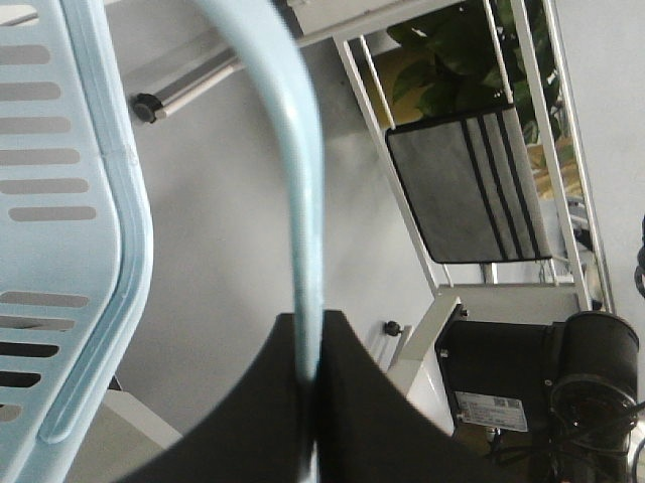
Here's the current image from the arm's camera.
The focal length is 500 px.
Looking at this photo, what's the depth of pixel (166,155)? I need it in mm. 1142
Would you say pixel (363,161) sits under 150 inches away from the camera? Yes.
